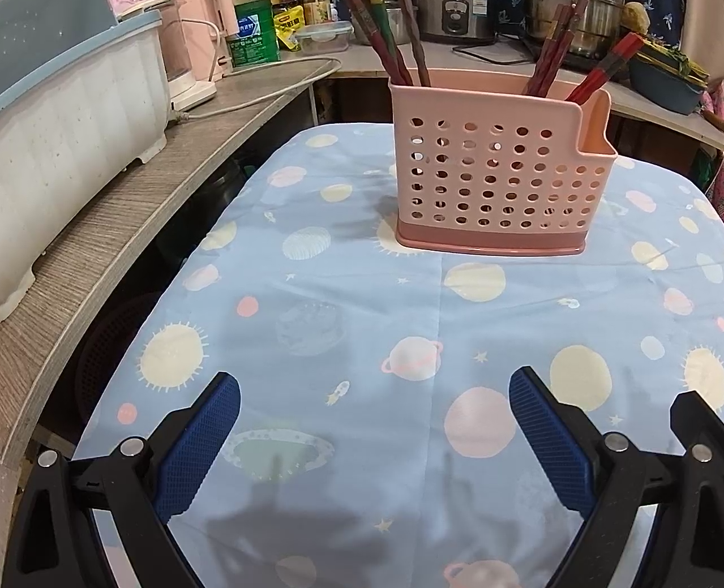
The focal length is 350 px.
1. Depth reading at the planet-print cloth at pixel (427, 312)?
Options: 0.123 m | 0.261 m | 0.058 m | 0.027 m
0.261 m
2. I'm wondering how far the pink holder at pixel (501, 171) is from the planet-print cloth at pixel (427, 312).
Options: 0.122 m | 0.211 m | 0.365 m | 0.633 m
0.122 m
3. Please tell me the depth of the pink holder at pixel (501, 171) as seen from the camera.
Options: 0.087 m | 0.143 m | 0.235 m
0.235 m
4. Where along the depth axis is the spot at (425, 140), counting from the camera?
Options: 0.148 m | 0.095 m | 0.231 m | 0.360 m
0.231 m
